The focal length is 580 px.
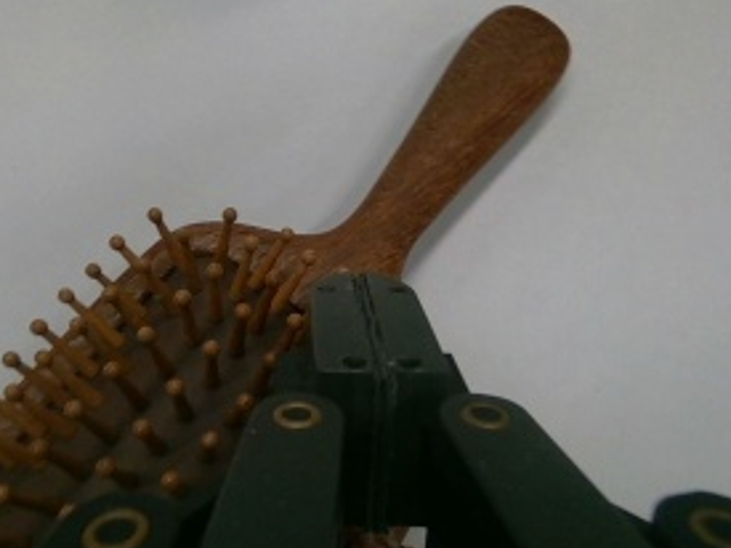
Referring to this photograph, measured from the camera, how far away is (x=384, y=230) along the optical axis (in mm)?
138

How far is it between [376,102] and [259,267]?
3.27 inches

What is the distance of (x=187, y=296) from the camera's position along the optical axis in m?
0.12

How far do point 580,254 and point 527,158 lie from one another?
34 millimetres

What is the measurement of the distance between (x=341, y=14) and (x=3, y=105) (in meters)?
0.12

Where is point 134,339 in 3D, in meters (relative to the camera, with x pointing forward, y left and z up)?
(0.116, 0.049, -0.014)

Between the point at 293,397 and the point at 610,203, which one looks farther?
the point at 610,203

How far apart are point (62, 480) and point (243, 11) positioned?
0.17m

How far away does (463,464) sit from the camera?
0.07 meters

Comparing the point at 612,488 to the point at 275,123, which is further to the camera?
the point at 275,123

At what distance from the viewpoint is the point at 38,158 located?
164 millimetres

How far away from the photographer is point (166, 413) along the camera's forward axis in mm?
105

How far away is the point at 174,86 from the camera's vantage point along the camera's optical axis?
0.597 feet

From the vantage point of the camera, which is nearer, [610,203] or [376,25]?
[610,203]

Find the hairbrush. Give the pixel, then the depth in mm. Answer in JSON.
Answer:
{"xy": [453, 142], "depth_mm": 157}

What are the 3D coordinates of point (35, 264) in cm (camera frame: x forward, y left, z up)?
(14.9, 9.0, 0.3)

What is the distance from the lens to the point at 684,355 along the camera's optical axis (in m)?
0.15

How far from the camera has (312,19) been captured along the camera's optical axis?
0.658 feet
